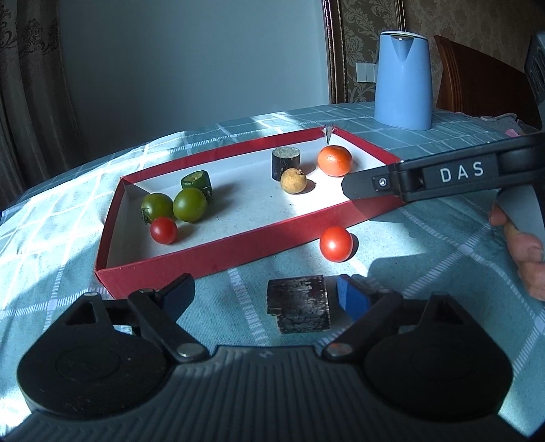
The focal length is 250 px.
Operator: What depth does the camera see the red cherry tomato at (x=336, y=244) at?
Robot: 7.2 inches or so.
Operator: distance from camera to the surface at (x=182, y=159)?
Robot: About 12.6 inches.
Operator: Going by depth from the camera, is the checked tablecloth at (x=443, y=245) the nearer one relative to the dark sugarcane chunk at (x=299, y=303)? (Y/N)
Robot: N
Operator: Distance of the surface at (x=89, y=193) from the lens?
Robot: Estimated at 13.6 inches.
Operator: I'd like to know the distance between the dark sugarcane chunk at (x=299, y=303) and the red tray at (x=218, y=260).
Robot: About 2.9 inches.
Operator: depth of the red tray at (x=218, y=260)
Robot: It's about 7.2 inches away.
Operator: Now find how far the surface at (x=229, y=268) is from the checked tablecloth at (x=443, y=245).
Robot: I'd say 7.3 inches.
